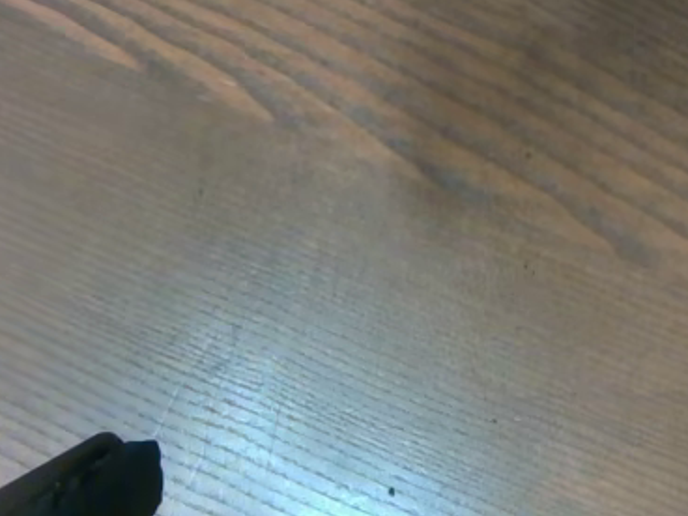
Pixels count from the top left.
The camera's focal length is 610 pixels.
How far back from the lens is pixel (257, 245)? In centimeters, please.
Close to 27.3 centimeters.

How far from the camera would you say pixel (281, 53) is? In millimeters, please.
Its depth is about 269 millimeters.

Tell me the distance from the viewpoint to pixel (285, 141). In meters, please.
I'd estimate 0.270 meters.

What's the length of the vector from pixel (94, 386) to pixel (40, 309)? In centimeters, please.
Straight line: 4.1 centimeters.

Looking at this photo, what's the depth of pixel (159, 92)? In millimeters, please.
I'd say 275 millimeters.

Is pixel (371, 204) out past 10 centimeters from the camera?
yes

